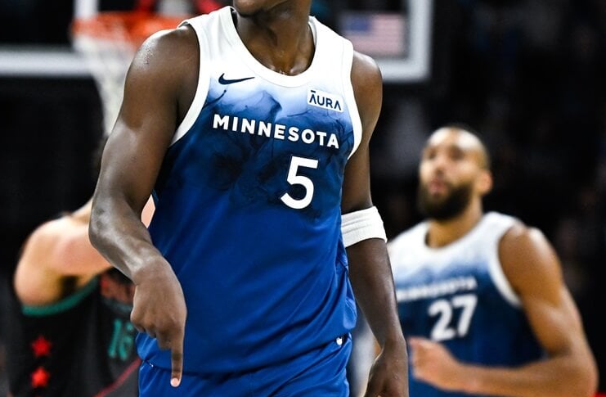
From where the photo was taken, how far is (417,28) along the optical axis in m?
14.7

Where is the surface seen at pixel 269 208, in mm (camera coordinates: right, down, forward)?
(-77, 23, 7141)

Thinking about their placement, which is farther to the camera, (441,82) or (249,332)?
(441,82)

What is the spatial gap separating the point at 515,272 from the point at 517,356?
1.18ft

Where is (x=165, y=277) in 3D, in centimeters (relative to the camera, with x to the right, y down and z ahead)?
(-28, 16, 627)

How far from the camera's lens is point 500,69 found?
25.1 m

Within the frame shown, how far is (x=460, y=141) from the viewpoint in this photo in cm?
1204

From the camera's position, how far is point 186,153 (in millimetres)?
7036

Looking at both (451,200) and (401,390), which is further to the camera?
(451,200)

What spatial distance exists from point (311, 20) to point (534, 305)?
151 inches

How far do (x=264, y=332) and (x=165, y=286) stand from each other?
942 mm

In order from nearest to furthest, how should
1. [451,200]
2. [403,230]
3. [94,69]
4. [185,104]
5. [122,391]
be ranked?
[185,104] → [122,391] → [451,200] → [94,69] → [403,230]

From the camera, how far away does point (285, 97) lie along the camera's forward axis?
7205 mm

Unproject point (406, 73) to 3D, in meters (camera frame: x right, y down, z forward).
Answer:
(0.49, -0.59, 14.54)

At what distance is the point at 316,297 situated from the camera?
734cm

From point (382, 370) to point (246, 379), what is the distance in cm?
42

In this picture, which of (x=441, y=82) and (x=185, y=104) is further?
(x=441, y=82)

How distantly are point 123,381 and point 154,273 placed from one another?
3.82 metres

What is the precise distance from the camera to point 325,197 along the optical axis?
7.32 meters

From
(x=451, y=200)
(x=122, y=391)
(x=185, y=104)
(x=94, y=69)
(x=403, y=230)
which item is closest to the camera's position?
(x=185, y=104)

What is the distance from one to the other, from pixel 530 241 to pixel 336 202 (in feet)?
13.7

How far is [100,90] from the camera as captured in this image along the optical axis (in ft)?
47.8

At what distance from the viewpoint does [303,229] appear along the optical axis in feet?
23.7
